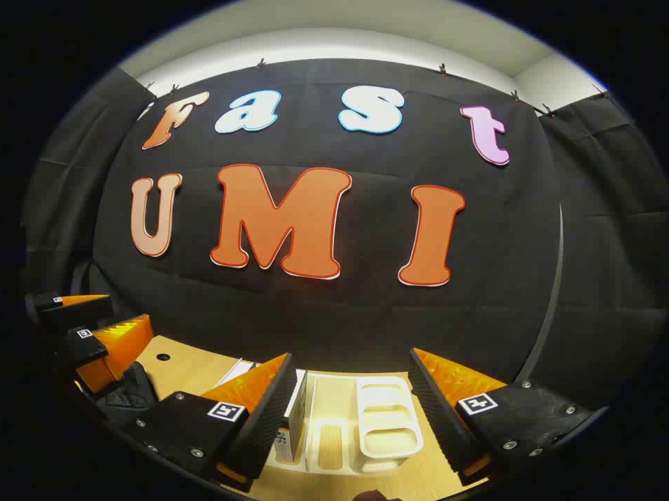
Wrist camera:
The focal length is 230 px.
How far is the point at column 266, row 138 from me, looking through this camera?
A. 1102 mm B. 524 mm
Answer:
B
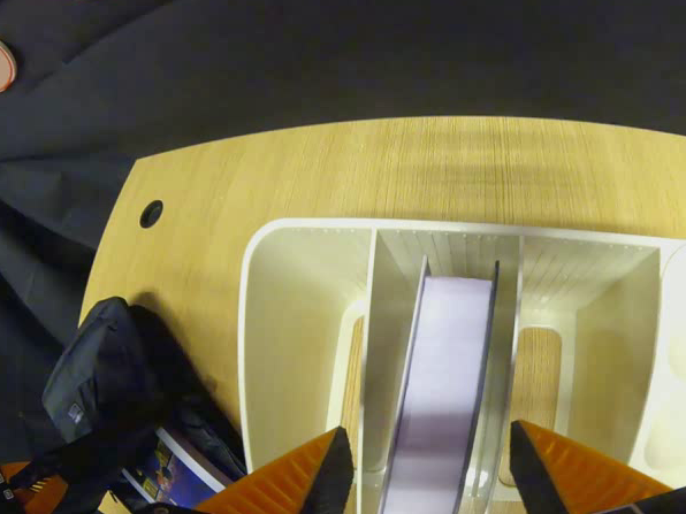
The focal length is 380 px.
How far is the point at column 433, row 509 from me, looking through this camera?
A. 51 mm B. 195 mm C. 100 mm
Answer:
C
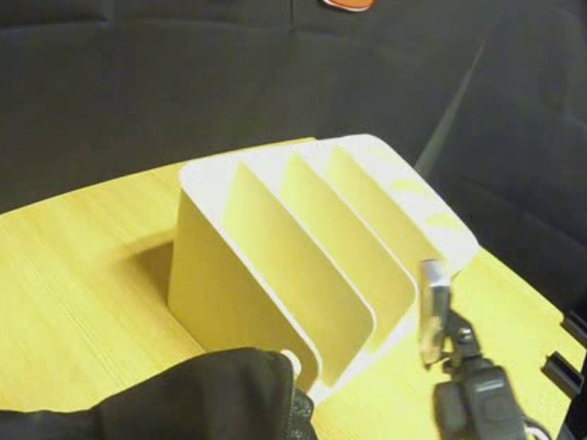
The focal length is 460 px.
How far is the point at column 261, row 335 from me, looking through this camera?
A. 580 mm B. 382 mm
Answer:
B
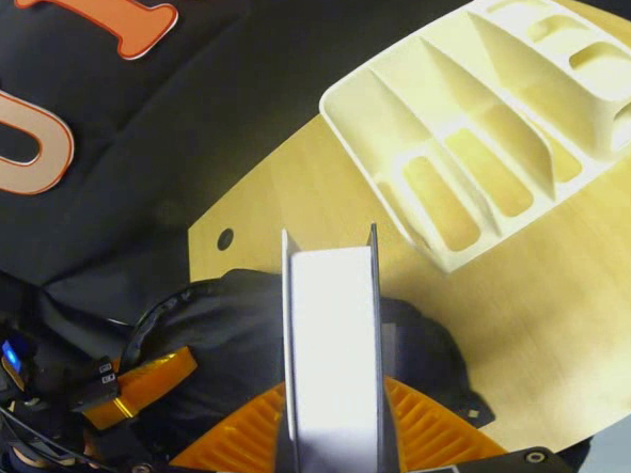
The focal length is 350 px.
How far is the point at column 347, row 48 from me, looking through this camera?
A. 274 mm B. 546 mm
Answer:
B
